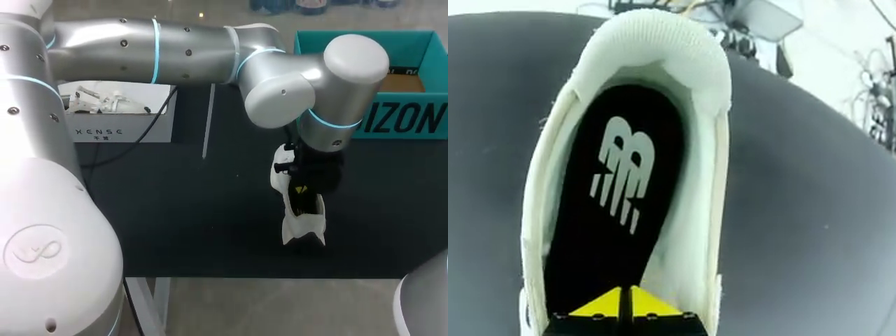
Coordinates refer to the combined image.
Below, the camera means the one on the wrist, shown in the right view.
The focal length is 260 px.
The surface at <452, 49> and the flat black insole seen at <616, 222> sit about 197 mm from each other.
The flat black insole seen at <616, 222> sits 133 mm from the camera.
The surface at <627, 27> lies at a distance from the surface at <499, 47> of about 144 mm.
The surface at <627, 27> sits 78 mm from the camera.
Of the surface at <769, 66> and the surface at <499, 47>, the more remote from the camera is the surface at <769, 66>.
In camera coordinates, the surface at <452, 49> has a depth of 140 mm.
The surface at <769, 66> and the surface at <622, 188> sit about 996 mm from each other.
